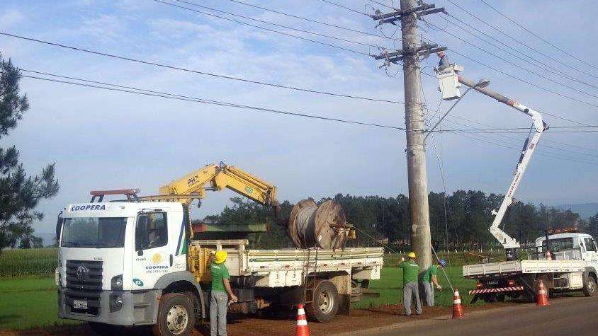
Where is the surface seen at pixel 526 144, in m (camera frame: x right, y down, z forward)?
(8.70, -0.90, 26.58)

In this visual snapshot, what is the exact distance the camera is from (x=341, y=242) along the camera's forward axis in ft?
61.4

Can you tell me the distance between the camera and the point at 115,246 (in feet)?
43.5

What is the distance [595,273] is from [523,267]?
6.05 meters

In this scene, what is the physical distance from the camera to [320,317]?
17238 millimetres

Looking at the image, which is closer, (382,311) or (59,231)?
(59,231)

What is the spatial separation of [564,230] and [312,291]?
15.4 meters

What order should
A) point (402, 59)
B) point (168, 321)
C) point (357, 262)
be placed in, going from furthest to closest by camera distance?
point (402, 59)
point (357, 262)
point (168, 321)

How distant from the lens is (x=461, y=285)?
39747 millimetres

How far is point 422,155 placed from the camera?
72.1 ft

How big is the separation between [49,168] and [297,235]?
753 centimetres

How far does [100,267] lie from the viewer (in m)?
13.2

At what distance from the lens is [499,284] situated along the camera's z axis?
23.5 metres

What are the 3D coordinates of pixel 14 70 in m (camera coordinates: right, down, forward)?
(-7.91, -2.72, 19.06)

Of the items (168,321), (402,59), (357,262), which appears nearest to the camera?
(168,321)

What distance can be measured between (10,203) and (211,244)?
23.0ft

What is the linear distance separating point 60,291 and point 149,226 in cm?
241

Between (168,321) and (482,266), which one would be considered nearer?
(168,321)

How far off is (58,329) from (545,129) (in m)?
18.9

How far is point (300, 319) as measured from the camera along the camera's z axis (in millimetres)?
13146

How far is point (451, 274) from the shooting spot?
53.5m

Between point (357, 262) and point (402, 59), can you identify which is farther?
point (402, 59)

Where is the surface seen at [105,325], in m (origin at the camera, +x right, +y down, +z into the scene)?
(-4.11, 3.37, 14.67)
